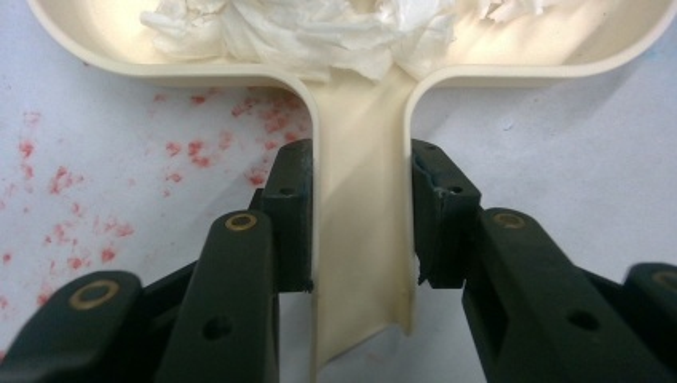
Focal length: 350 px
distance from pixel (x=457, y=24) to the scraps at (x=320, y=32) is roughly 0.04 metres
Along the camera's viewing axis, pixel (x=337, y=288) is 0.10 metres out.
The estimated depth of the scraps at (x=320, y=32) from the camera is 0.09 metres.
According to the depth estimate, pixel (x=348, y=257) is 0.10 metres from the camera.
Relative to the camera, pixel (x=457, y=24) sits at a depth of 0.10 metres.
